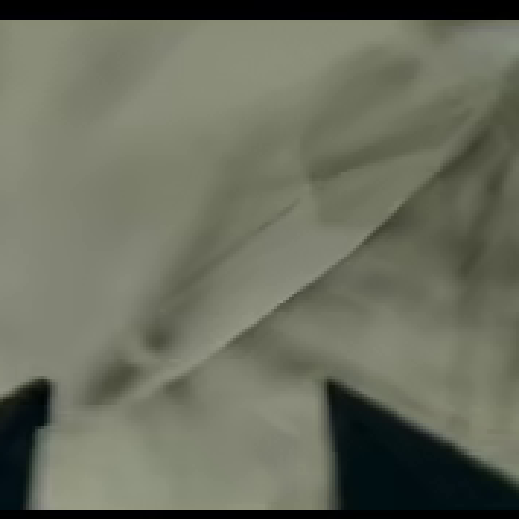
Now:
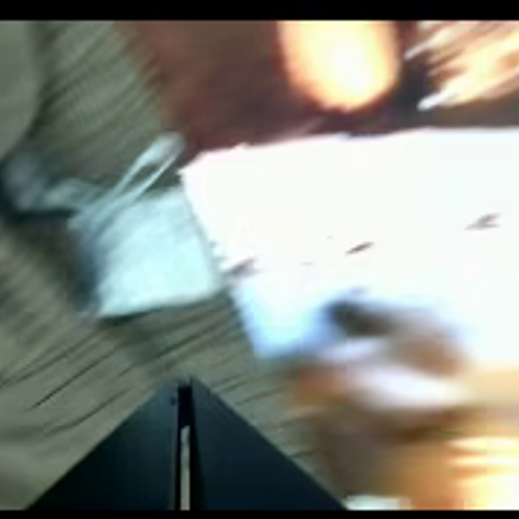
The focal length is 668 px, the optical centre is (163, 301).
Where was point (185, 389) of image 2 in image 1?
on the gripper
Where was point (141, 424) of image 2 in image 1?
on the gripper
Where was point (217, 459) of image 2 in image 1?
on the gripper
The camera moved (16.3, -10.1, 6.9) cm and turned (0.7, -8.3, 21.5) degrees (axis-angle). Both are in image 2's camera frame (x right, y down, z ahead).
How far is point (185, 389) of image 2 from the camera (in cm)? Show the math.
Same point in image 1: it moves with the camera, so can't triangulate
Depth by eye ≈ 16.2 cm
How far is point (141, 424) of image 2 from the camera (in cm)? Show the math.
Same point in image 1: it moves with the camera, so can't triangulate
Depth by eye ≈ 13.8 cm
